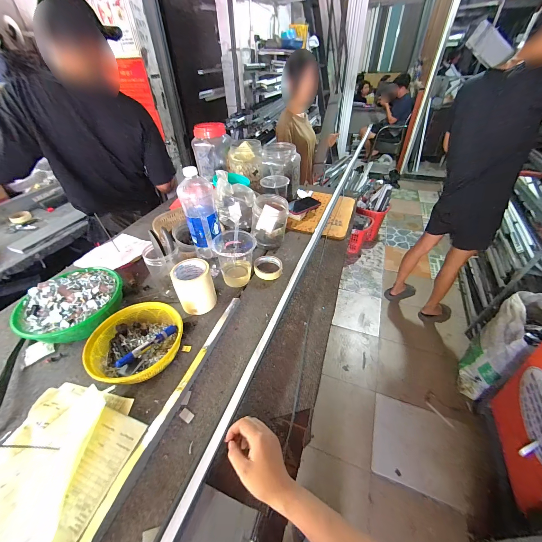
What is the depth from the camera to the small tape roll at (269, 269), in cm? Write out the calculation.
Opposite edges: (253, 268), (282, 268)
Physical span across the line of sight ~ 9.1 cm
Apparent span = 282 - 253 = 29 px
Focal length ~ 240 px
Distance from the camera = focal length * physical span / apparent span = 240 * 9.1 / 29 = 75.3 cm
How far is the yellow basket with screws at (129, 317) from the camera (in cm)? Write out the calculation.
Opposite edges: (85, 343), (180, 343)
Physical span across the line of sight ~ 21.2 cm
Apparent span = 180 - 85 = 95 px
Distance from the camera = focal length * physical span / apparent span = 240 * 21.2 / 95 = 53.6 cm
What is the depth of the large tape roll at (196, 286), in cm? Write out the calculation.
Opposite edges: (186, 259), (201, 315)
Physical span across the line of sight ~ 15.0 cm
Apparent span = sqrt((201 - 186)**2 + (315 - 259)**2) = 58 px
Distance from the camera = focal length * physical span / apparent span = 240 * 15.0 / 58 = 62.1 cm
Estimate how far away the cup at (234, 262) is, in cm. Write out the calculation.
Opposite edges: (236, 230), (236, 288)
Physical span across the line of sight ~ 16.5 cm
Apparent span = 288 - 230 = 58 px
Distance from the camera = focal length * physical span / apparent span = 240 * 16.5 / 58 = 68.3 cm
